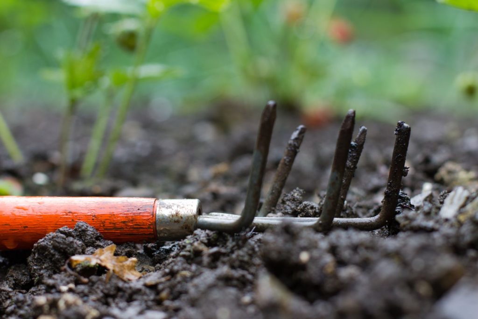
[INFO] the muddy tine at (x=253, y=177) depth from viewpoint (centimetres): 32.1
[INFO] range to the dry brown leaf at (x=110, y=262) (centimetres): 33.7
[INFO] farther from viewpoint the background plant leaf at (x=144, y=74) vs the point at (x=252, y=247): background plant leaf at (x=144, y=74)
[INFO] the green plant stem at (x=126, y=99) ↔ the background plant leaf at (x=144, y=74) distance (centimetres): 2.5
[INFO] farthest of the small stone at (x=454, y=202) and the green plant stem at (x=126, y=99): green plant stem
